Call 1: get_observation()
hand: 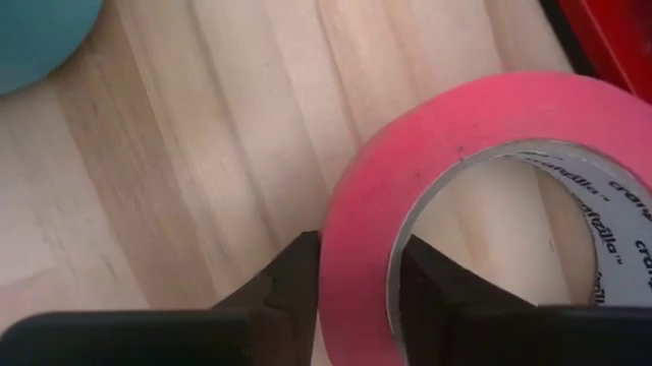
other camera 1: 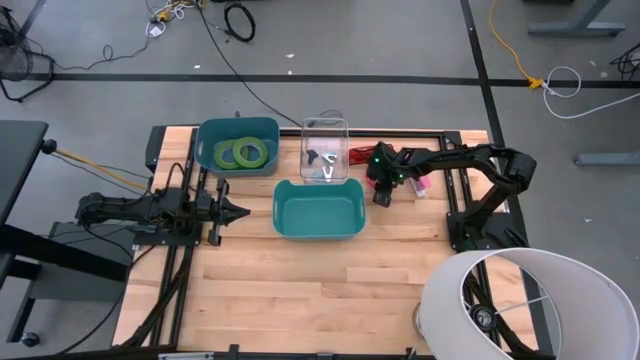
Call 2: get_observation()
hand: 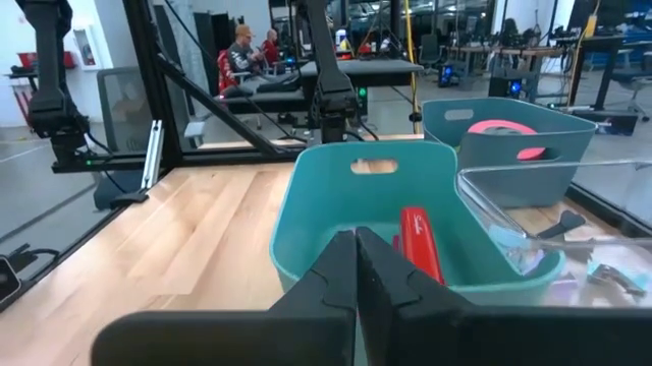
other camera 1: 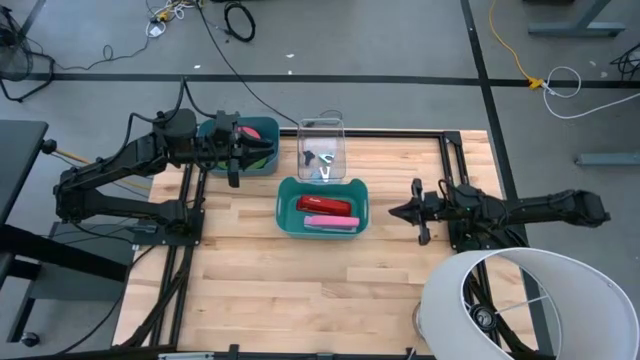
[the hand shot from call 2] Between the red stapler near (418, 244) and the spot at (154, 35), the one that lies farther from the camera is the spot at (154, 35).
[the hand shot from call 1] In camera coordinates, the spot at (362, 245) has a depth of 8.6 cm.
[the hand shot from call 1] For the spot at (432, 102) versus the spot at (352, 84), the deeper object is the spot at (352, 84).
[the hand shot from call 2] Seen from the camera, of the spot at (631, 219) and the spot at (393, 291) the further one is the spot at (631, 219).
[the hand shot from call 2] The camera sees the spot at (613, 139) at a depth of 322.1 cm.
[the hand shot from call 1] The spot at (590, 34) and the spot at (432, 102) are 6.1 cm apart.
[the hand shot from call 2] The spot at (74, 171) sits 73.6 cm from the camera.
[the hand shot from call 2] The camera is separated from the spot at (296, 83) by 125.9 cm.
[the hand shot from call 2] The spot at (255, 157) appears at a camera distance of 72.2 cm.
